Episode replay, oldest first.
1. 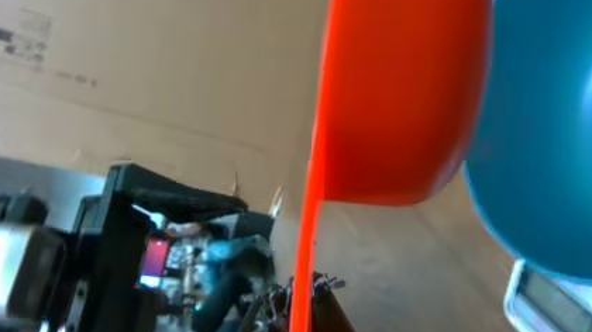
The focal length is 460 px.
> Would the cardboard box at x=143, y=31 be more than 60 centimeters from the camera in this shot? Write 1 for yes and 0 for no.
1
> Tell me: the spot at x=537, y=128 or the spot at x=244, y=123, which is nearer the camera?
The spot at x=537, y=128.
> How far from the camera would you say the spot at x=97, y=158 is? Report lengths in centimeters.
96.0 centimeters.
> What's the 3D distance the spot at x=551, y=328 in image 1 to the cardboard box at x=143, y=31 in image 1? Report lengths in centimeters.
83.9 centimeters.
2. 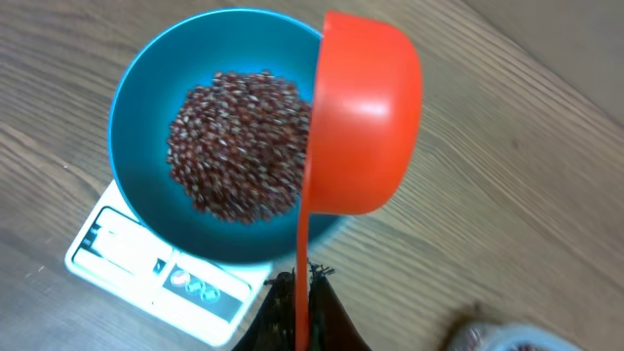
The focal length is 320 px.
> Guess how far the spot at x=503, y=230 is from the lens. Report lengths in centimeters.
33.9 centimeters.
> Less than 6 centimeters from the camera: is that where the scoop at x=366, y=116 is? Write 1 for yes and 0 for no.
0
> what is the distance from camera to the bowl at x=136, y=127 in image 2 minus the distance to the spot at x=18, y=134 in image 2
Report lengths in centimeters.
-5.8 centimeters.
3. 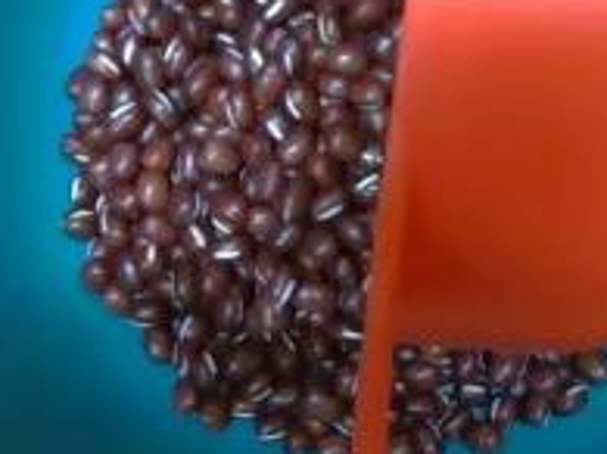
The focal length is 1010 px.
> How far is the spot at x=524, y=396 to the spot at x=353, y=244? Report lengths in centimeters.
4.3 centimeters.
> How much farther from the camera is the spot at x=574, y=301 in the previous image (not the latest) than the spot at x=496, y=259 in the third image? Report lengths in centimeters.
24.3 centimeters.
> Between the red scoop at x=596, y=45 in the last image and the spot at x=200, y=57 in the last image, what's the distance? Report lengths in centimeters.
10.8 centimeters.
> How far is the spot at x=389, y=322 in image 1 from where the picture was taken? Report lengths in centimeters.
45.5 centimeters.
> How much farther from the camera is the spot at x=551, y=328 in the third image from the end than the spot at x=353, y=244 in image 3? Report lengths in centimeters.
7.5 centimeters.
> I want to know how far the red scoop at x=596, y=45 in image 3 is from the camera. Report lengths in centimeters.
9.5 centimeters.
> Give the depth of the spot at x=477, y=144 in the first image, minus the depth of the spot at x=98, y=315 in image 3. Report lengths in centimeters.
5.7 centimeters.
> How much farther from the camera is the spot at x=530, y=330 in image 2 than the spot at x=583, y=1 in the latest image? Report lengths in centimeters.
16.4 centimeters.
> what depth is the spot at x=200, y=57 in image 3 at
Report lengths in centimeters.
19.1 centimeters.
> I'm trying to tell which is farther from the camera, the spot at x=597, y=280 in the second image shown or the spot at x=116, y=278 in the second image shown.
The spot at x=597, y=280 in the second image shown.
